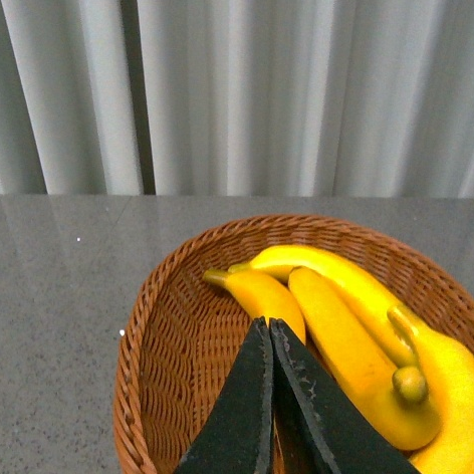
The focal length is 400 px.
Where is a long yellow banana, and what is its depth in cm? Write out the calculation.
Pixel: (257, 292)
Edge pixels: (249, 314), (276, 280)
Size in pixels = sqrt((276 - 249)^2 + (314 - 280)^2) = 43 px
Real size: about 3.8 cm
Distance = focal length * real size / size in pixels = 400 * 3.8 / 43 = 35.3 cm
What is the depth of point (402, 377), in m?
0.19
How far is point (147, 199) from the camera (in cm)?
61.4
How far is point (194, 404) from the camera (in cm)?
28.7
